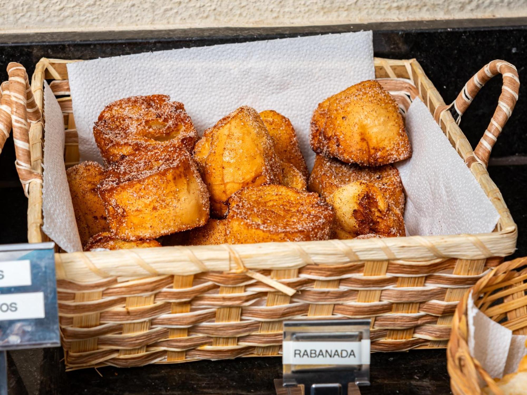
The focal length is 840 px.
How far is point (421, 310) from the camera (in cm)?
57.4
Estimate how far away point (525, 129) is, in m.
0.83
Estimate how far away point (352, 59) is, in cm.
76.2
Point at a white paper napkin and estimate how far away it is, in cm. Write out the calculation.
Pixel: (225, 80)
Opposite edges: (71, 94), (373, 65)
Size in pixels = √((373 − 71)² + (94 − 65)²) = 303 px
True size ≈ 27.2 cm
Distance = focal length × true size ÷ size in pixels = 840 × 27.2 ÷ 303 = 75.4 cm
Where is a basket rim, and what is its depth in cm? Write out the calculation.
Pixel: (360, 249)
Opposite edges: (31, 149), (515, 223)
Size in pixels = √((515 − 31)² + (223 − 149)²) = 490 px
True size ≈ 31.8 cm
Distance = focal length × true size ÷ size in pixels = 840 × 31.8 ÷ 490 = 54.5 cm
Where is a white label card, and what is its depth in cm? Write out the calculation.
Pixel: (326, 352)
Opposite edges: (282, 352), (369, 352)
Size in pixels = 369 − 282 = 87 px
True size ≈ 5.2 cm
Distance = focal length × true size ÷ size in pixels = 840 × 5.2 ÷ 87 = 50.2 cm
